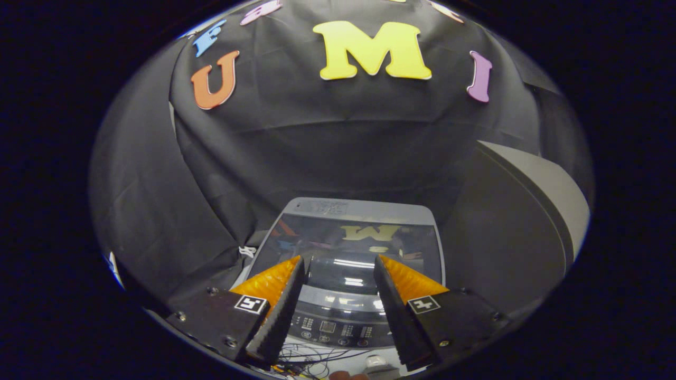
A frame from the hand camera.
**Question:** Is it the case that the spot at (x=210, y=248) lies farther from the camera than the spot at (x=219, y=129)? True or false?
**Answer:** True

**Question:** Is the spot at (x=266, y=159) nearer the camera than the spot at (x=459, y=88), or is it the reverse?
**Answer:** Of the spot at (x=266, y=159) and the spot at (x=459, y=88), the one in front from the camera's view is the spot at (x=459, y=88).

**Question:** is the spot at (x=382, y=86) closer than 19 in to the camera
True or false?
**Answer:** True

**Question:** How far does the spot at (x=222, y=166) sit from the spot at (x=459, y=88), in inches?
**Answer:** The actual distance between the spot at (x=459, y=88) and the spot at (x=222, y=166) is close to 31.8 in.

